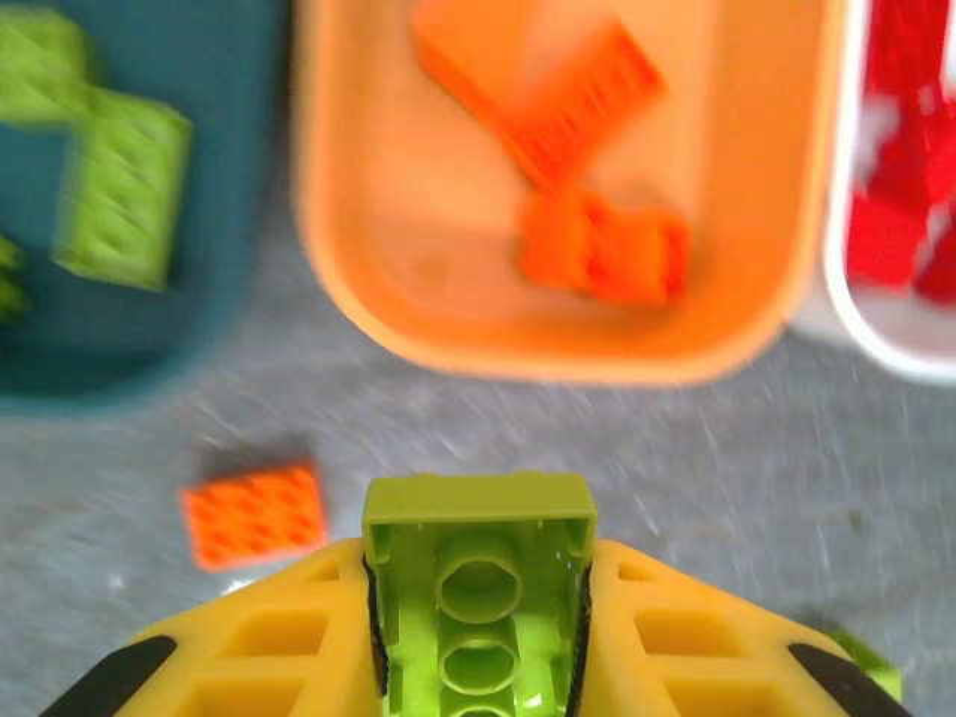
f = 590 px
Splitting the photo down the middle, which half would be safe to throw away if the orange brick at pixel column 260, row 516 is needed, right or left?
right
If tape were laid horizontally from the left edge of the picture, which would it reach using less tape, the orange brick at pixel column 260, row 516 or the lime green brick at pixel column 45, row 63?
the lime green brick
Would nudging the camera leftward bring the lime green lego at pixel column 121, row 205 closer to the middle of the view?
yes
